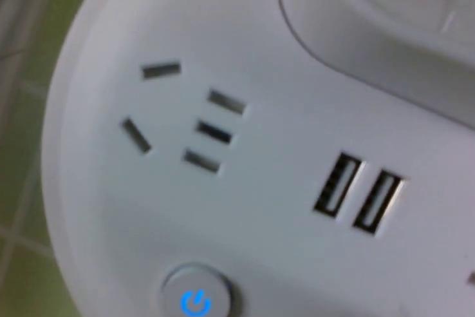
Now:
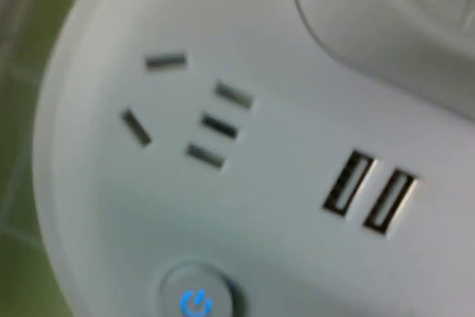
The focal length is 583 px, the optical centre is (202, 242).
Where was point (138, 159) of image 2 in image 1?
[138, 166]
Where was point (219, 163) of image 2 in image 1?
[214, 168]
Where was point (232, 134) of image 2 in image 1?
[226, 139]
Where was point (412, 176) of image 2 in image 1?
[398, 177]
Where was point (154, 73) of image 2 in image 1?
[150, 80]
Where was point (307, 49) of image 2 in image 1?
[295, 58]
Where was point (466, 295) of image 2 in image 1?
[454, 291]
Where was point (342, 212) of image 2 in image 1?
[333, 214]
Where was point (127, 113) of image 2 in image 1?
[127, 122]
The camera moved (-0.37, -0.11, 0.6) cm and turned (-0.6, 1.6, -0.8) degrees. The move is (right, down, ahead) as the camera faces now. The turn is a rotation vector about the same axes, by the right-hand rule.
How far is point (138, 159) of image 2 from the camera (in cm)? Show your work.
In image 1: (138, 166)
Lens distortion: small
Corrected for the turn = (138, 166) rotated by (0.6, -1.6, 0.8) degrees = (122, 159)
Shift in x = 122 - 138 = -16 px
Pixels from centre = 122 - 202 = -80 px
Depth = (focal length × move right - pixels from centre × move ahead) / shift = (583 × (-0.37) - (-80) × 0.6) / (-16) = (-215.71 - (-48)) / (-16) = -167.71 / (-16) = 10.5 cm
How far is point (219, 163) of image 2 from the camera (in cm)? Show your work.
In image 1: (214, 168)
Lens distortion: small
Corrected for the turn = (214, 168) rotated by (0.6, -1.6, 0.8) degrees = (199, 162)
Shift in x = 199 - 219 = -20 px
Pixels from centre = 199 - 202 = -3 px
Depth = (focal length × move right - pixels from centre × move ahead) / shift = (583 × (-0.37) - (-3) × 0.6) / (-20) = (-215.71 - (-1.8)) / (-20) = -213.91 / (-20) = 10.7 cm
